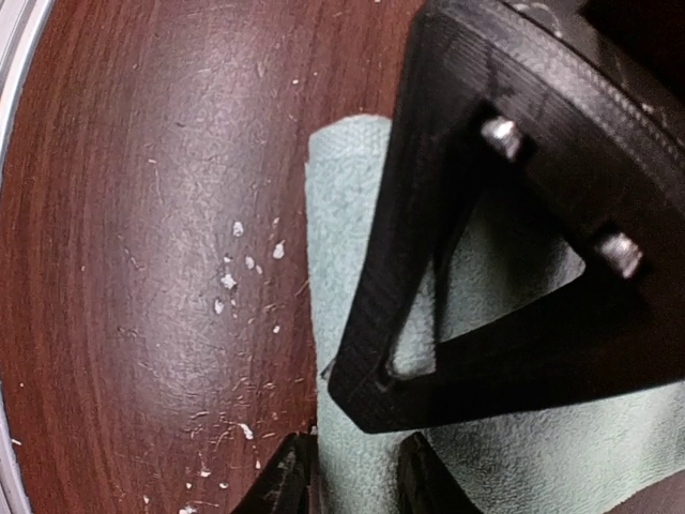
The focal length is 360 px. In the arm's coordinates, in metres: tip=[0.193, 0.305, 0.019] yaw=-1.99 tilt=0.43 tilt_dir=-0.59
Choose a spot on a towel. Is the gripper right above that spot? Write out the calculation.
Towel: pixel (579, 459)
Spot straight below the gripper: (353, 449)
Offset right in the image ≈ 0.078 m
Offset up in the image ≈ -0.018 m
Image right, in the arm's axes = (cos(yaw), sin(yaw)) = (cos(-1.99), sin(-1.99)) = (-0.407, -0.913)
Image up, in the arm's axes = (-sin(yaw), cos(yaw)) = (0.913, -0.407)
Move = offset right * image right + offset up * image up = 0.078 * (-0.407, -0.913) + (-0.018) * (0.913, -0.407) = (-0.048, -0.064) m
New position = tip + move = (0.193, 0.305) + (-0.048, -0.064) = (0.145, 0.241) m
Distance to move = sqrt((-0.048)^2 + (-0.064)^2) = 0.080 m
Lined up (within 0.02 m)? 0.080 >= 0.02, so no
